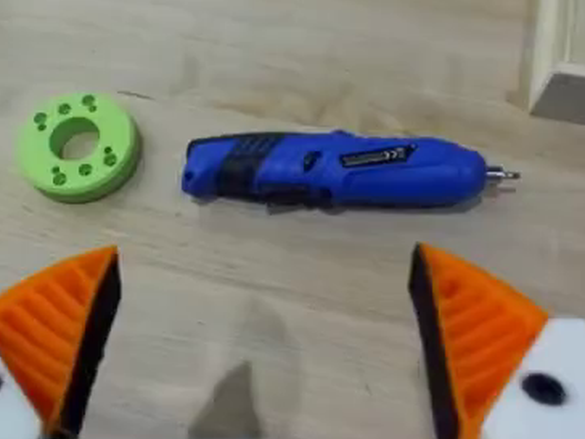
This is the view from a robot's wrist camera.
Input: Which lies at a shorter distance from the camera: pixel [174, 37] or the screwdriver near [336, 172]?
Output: the screwdriver near [336, 172]
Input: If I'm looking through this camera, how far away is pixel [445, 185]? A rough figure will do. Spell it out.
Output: thirty-nine centimetres
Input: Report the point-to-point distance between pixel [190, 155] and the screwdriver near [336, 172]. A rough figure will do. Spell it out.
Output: ten centimetres
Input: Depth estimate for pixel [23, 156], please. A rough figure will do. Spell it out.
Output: forty-two centimetres
